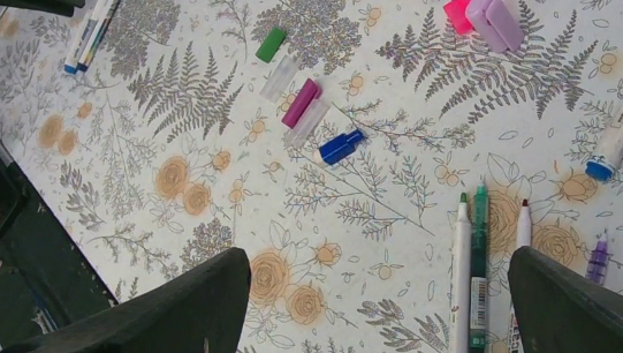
(1) How far back from pixel <287, 77> is pixel <21, 336> along the optical axis?
Solution: 8.1 cm
(2) What's the depth of pixel <20, 166> in this frame?
Solution: 61.0 cm
(3) More than 35 cm between the camera and pixel <104, 113>? Write 1 for yes and 0 for no.
Solution: 1
(4) Checking: how far is pixel <319, 337> from my camera right now?
Solution: 33.9 cm
(5) Is pixel <434, 88> less than 20 cm from the camera? Write 1 for yes and 0 for no.
Solution: 0
(6) What distance separates pixel <20, 166> from pixel <434, 88>?
Solution: 49.2 cm
(7) Give me the depth of pixel <53, 235>.
Solution: 53.5 cm
